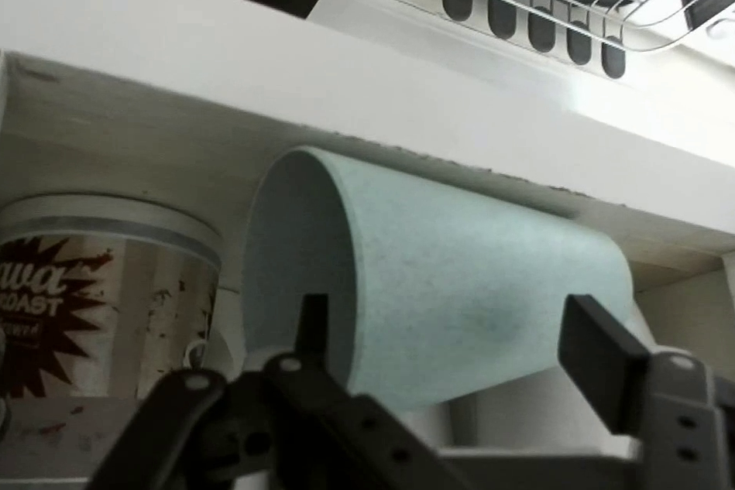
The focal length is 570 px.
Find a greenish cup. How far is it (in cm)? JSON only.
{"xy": [462, 280], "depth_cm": 16.0}
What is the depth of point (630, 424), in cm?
12.9
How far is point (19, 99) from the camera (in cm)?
15.1
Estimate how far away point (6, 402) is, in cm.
18.6
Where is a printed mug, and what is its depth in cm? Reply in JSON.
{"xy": [99, 299], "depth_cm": 19.5}
